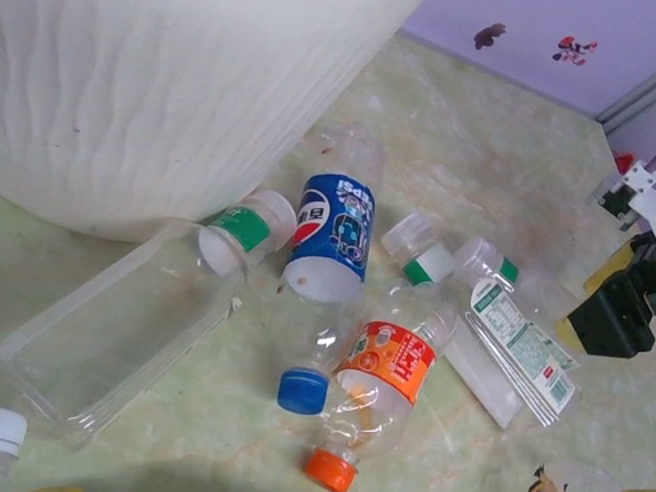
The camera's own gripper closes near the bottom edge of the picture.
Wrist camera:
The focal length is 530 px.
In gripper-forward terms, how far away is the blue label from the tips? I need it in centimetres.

Still 29.1 centimetres.

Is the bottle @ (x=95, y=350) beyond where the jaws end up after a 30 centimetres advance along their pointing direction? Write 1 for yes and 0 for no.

0

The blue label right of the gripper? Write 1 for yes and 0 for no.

0

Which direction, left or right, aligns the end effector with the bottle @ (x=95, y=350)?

Should be left.

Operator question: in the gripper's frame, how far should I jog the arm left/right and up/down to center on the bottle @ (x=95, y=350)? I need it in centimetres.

Move the gripper 14.6 centimetres left and 8.8 centimetres down.

